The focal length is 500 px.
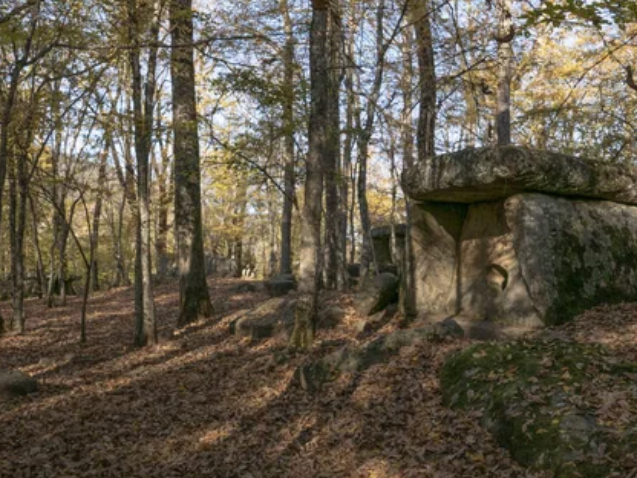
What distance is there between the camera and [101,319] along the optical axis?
13.3m

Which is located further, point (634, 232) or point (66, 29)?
point (634, 232)

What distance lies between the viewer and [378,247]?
1655 cm

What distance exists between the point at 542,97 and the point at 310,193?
14.7 metres

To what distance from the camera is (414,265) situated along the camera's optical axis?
375 inches

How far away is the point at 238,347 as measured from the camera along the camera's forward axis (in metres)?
9.19

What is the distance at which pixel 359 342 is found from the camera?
328 inches

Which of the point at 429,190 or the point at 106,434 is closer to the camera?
the point at 106,434

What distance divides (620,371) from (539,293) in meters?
2.87

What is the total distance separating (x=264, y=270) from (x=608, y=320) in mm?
32030

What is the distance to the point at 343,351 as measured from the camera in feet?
23.4

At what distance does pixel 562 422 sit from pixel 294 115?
7782mm

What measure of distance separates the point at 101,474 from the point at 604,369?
5.16 meters

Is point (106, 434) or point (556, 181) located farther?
point (556, 181)

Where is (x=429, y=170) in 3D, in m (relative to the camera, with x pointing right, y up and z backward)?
(1.89, 1.16, -8.37)

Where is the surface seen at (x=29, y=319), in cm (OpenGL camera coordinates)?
(-787, -220, -1406)

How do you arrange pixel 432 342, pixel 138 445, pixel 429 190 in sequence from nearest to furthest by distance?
pixel 138 445
pixel 432 342
pixel 429 190

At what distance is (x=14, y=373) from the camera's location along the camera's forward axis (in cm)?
791

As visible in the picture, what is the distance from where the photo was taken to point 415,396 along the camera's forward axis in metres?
5.78

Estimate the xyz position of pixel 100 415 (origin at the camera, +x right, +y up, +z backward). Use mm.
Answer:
(-2860, -2328, -6706)

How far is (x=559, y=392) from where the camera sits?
4.49 m

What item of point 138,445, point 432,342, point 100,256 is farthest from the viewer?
point 100,256

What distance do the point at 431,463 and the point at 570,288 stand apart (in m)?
4.53
